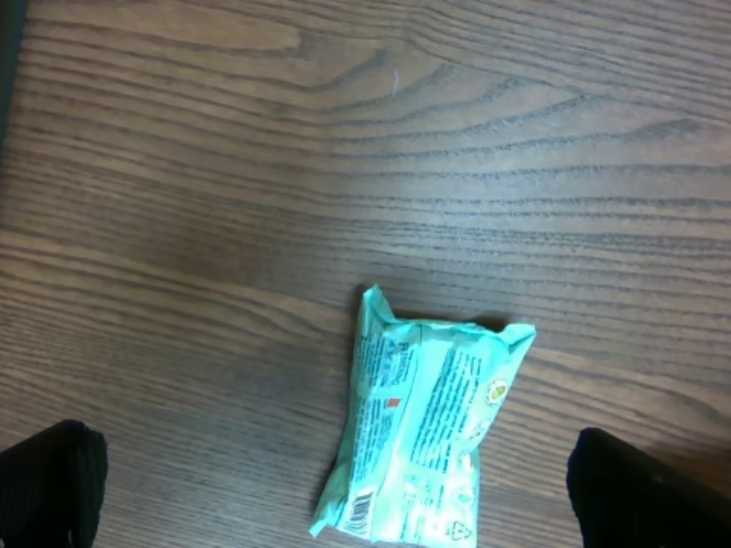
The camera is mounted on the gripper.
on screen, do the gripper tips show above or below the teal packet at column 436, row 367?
In the image, the gripper tips are below the teal packet at column 436, row 367.

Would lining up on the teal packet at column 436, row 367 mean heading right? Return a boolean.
true

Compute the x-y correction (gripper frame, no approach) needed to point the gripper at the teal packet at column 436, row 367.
In gripper coordinates, pointing the fingers straight at the teal packet at column 436, row 367 calls for a shift of 4.5 cm to the right and 5.5 cm down.

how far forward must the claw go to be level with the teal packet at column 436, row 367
Along the tool axis, the teal packet at column 436, row 367 sits beyond the tool tip by 10.0 cm.

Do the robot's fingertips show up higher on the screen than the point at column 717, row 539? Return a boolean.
True.

